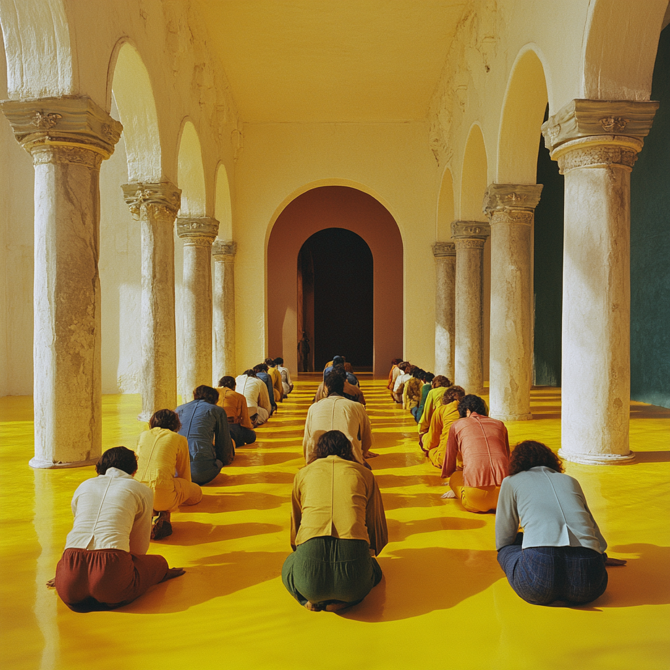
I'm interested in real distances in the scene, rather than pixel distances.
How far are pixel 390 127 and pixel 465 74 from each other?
17.3 feet

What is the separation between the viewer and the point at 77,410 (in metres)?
6.84

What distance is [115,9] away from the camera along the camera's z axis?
8047 mm

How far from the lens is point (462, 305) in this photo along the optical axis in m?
14.4

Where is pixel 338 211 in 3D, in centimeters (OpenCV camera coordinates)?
(12, -423, 2208)

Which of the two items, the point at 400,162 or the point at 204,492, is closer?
the point at 204,492

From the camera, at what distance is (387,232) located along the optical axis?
2200cm

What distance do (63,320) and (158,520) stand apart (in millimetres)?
2999

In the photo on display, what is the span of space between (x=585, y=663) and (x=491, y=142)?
9747 mm

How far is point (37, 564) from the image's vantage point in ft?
13.6

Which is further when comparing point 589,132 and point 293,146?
point 293,146

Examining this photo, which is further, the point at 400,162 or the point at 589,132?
the point at 400,162

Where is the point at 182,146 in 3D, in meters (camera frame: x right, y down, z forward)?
(-3.10, -3.83, 13.17)

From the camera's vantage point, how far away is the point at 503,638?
3082mm

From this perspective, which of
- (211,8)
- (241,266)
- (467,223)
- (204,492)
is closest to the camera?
(204,492)

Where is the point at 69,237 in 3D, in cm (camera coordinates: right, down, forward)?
(-282, -104, 686)

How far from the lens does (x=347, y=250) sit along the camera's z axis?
1209 inches

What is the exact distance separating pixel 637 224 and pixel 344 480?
39.8ft

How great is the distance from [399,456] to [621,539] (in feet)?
11.6

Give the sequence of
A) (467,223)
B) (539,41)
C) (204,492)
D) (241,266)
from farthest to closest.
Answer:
1. (241,266)
2. (467,223)
3. (539,41)
4. (204,492)

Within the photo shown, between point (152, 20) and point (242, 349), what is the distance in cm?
966

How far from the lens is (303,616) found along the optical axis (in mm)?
3363

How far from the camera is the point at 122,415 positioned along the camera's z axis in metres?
11.8
